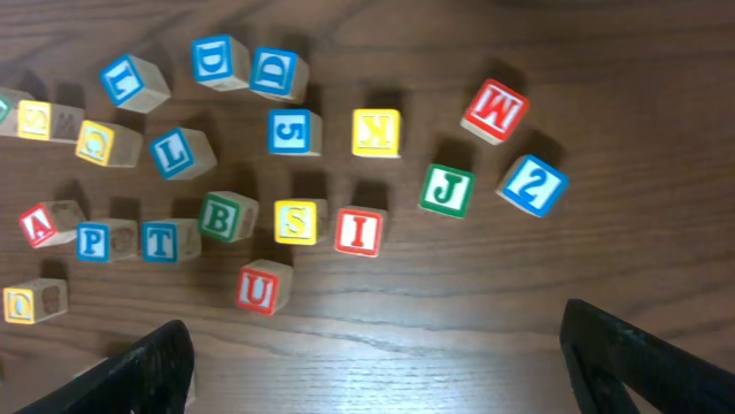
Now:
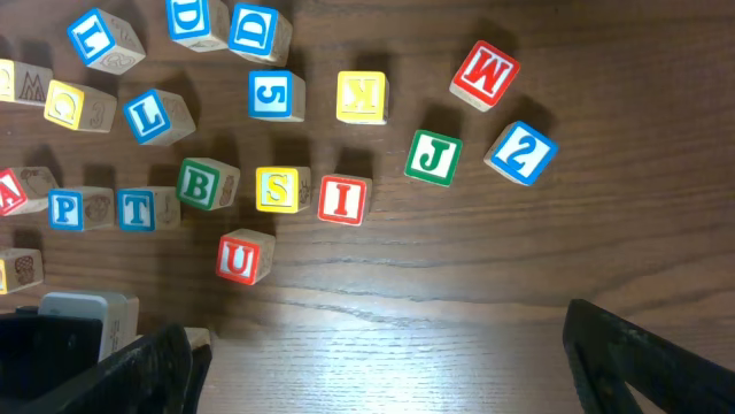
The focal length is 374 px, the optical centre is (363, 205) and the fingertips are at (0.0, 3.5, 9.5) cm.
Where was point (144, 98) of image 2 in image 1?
[169, 136]
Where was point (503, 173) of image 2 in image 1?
[515, 204]
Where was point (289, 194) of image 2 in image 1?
[307, 227]
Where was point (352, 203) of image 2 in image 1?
[368, 235]
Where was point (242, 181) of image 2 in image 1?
[261, 213]
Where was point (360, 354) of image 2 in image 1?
[376, 384]
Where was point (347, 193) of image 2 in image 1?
[363, 226]
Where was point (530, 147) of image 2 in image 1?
[541, 180]
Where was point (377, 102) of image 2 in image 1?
[391, 138]
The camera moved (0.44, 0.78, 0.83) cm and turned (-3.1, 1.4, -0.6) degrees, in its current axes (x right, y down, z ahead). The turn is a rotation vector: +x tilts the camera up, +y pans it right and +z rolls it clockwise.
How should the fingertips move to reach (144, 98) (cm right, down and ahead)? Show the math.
Same point in image 1: (169, 136)
Lens distortion: small
Corrected for the turn = (169, 136) rotated by (3.1, -1.4, 0.6) degrees = (156, 112)
Parallax in y = 112 − 98 = 14 px
Pixels from centre = 112 − 205 = -93 px
Depth = (focal length × move down − pixels from centre × move ahead) ÷ parallax = (374 × 0.78 − (-93) × 0.83) ÷ 14 = (291.72 − (-77.19)) ÷ 14 = 368.91 ÷ 14 = 26.4 cm
Right of the camera ≈ -15.7 cm
Down from the camera ≈ -7.6 cm
From the fingertips = (right, down, depth) − fingertips = (-15.7, -7.6, 26.4) − (0.0, 3.5, 9.5) = (-15.7, -11.1, 16.9) cm
If I closed now, would that point be between the fingertips? no
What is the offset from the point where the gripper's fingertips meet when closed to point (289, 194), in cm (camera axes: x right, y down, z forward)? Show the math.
Same point in image 1: (307, 227)
Lens distortion: small
Corrected for the turn = (307, 227) rotated by (3.1, -1.4, 0.6) degrees = (298, 206)
Parallax in y = 206 − 194 = 12 px
Pixels from centre = 206 − 205 = 1 px
Depth = (focal length × move down − pixels from centre × move ahead) ÷ parallax = (374 × 0.78 − 1 × 0.83) ÷ 12 = (291.72 − 0.83) ÷ 12 = 290.89 ÷ 12 = 24.2 cm
Right of the camera = (x − centre x) × depth ÷ focal length = (289 − 363) × 24.2 ÷ 374 = -4.8 cm
Down from the camera = (y − centre y) × depth ÷ focal length = (194 − 205) × 24.2 ÷ 374 = -0.7 cm
From the fingertips = (right, down, depth) − fingertips = (-4.8, -0.7, 24.2) − (0.0, 3.5, 9.5) = (-4.8, -4.2, 14.7) cm
If I closed now, would that point be between the fingertips? no
